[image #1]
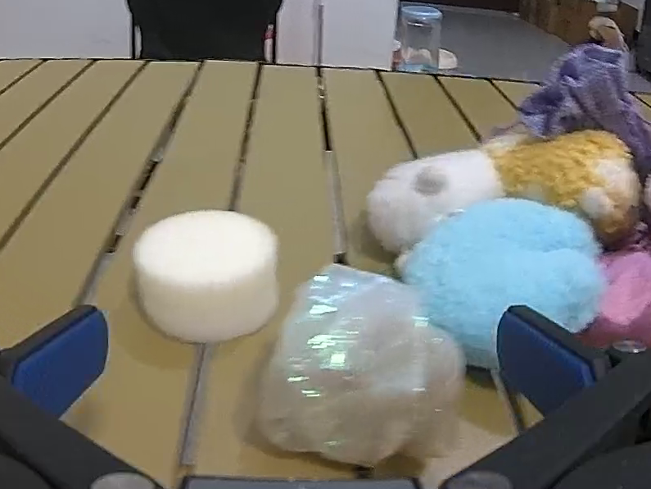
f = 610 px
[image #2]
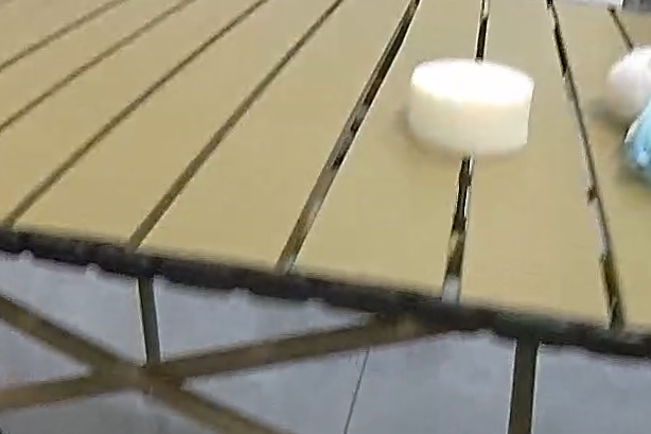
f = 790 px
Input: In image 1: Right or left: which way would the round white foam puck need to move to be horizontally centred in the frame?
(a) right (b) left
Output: a
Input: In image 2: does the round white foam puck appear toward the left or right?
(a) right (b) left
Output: a
